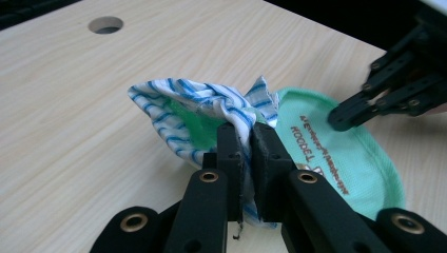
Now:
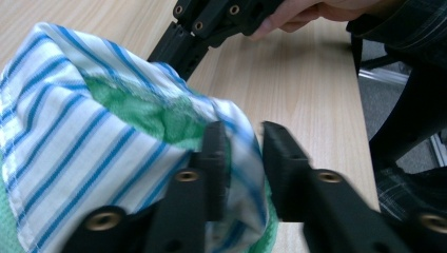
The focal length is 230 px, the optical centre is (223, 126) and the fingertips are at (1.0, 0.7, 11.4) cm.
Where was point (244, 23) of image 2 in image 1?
[416, 110]
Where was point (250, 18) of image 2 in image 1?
[421, 108]
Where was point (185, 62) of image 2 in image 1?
[360, 119]
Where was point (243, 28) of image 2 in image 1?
[413, 113]
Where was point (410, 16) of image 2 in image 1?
out of view
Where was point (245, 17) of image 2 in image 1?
[419, 107]
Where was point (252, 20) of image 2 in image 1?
[421, 109]
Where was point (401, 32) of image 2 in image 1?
out of view
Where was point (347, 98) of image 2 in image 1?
out of view
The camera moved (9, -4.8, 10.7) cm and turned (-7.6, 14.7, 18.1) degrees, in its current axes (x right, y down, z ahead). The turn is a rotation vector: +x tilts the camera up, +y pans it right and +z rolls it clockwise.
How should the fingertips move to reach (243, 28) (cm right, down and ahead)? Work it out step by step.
Match in image 1: (413, 113)
Lens distortion: small
Corrected for the turn = (413, 113) rotated by (7.6, -14.7, -18.1) degrees = (319, 43)
Parallax in x = 319 - 243 = 76 px
Pixels from centre = 319 - 223 = 96 px
Depth = (focal length · move right - pixels from centre · move ahead) / parallax = (230 · 9 - 96 · 10.7) / 76 = (2070 - 1027.2) / 76 = 1042.8 / 76 = 13.7 cm
Right of the camera = (x - centre x) · depth / focal length = (243 - 223) · 13.7 / 230 = 1.2 cm
Down from the camera = (y - centre y) · depth / focal length = (28 - 126) · 13.7 / 230 = -5.8 cm
Offset = (right, down, depth) - fingertips = (1.2, -5.8, 13.7) - (1.0, 0.7, 11.4) = (0.2, -6.5, 2.3) cm
If I closed now, would that point be between the fingertips? no
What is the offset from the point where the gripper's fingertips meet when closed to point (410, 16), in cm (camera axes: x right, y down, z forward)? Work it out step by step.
Match in image 1: out of view, so can't triangulate
Estimated depth ≈ 17.5 cm
Right of the camera ≈ 14.4 cm
Down from the camera ≈ -8.5 cm
Offset = (right, down, depth) - fingertips = (14.4, -8.5, 17.5) - (1.0, 0.7, 11.4) = (13.4, -9.2, 6.1) cm
If I closed now, would that point be between the fingertips? no
